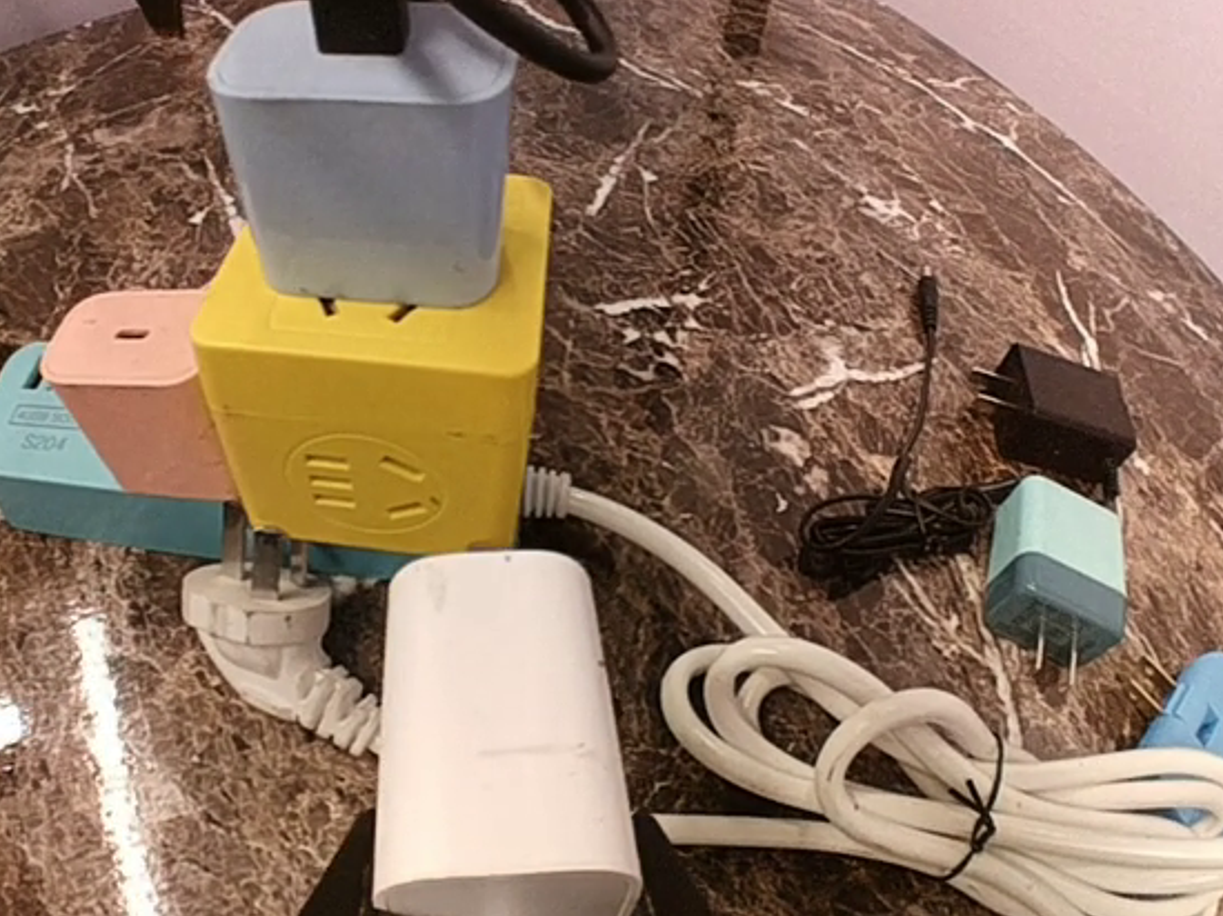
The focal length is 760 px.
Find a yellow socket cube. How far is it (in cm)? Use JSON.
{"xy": [383, 401], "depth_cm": 12.4}
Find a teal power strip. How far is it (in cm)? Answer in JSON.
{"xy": [41, 470], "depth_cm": 17.5}
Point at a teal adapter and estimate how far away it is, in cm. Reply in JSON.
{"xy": [1050, 570], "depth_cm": 17.0}
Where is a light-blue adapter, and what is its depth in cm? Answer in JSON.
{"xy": [365, 147], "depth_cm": 9.9}
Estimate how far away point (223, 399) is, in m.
0.127
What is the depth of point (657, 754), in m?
0.171
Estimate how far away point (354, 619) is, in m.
0.188
